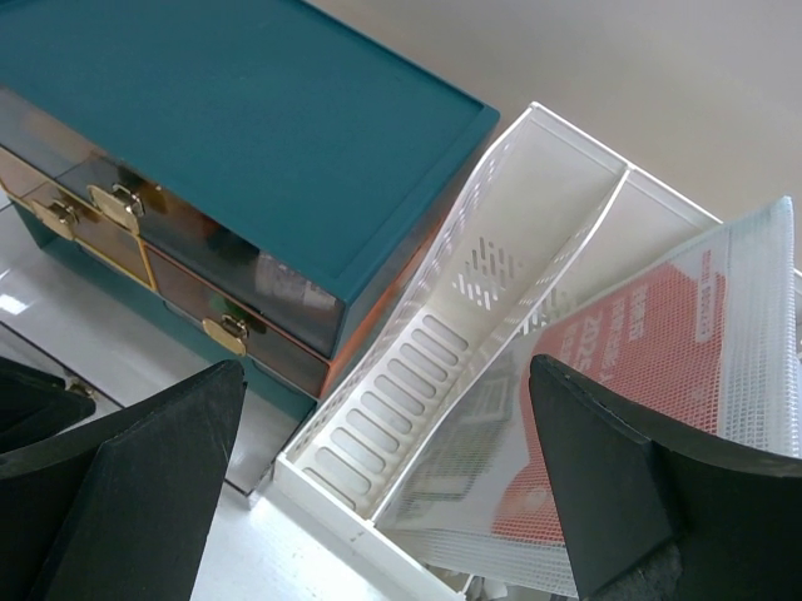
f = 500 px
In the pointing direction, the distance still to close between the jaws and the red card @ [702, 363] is 6 centimetres.
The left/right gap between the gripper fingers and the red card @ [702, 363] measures 16 centimetres right.
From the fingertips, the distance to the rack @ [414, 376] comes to 37 centimetres.
